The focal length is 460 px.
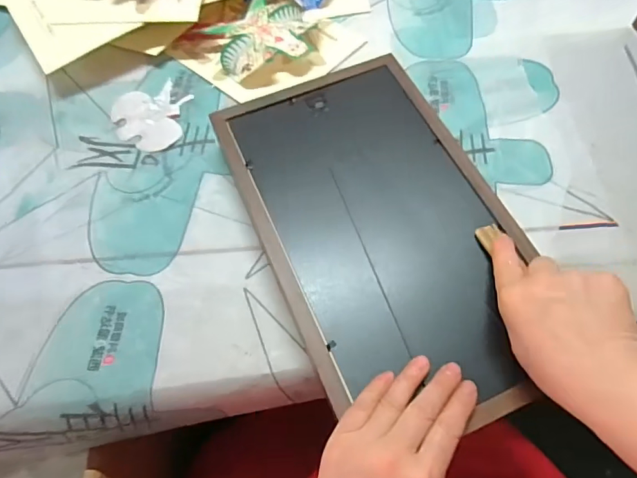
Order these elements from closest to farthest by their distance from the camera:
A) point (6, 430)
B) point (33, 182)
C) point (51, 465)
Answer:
point (6, 430) → point (33, 182) → point (51, 465)

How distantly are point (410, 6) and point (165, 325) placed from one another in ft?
1.607

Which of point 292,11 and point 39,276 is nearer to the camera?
point 39,276

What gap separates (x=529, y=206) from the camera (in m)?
0.443

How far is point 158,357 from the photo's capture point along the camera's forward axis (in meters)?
0.391

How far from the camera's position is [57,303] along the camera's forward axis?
16.42 inches

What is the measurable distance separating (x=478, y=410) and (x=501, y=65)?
40.4cm

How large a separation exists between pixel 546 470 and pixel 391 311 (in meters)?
0.286

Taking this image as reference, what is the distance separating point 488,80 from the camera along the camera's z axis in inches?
20.60

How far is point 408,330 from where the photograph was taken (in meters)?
0.347

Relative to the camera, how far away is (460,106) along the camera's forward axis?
50.7cm

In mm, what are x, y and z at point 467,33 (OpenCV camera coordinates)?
(185, -253, 567)

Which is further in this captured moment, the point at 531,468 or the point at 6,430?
the point at 531,468

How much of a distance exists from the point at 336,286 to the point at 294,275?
1.41 inches

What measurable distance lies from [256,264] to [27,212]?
0.803 feet

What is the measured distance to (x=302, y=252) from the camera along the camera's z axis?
1.258 ft

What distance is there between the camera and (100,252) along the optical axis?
0.441 meters

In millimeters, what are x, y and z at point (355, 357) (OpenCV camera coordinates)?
(27, 88, 342)

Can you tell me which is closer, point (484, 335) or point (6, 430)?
point (484, 335)

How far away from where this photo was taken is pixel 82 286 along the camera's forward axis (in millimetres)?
423

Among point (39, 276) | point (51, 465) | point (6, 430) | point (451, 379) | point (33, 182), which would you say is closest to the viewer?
point (451, 379)

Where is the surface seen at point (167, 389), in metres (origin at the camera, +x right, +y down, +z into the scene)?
(-0.124, 0.123, 0.381)

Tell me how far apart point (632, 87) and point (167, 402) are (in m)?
0.579
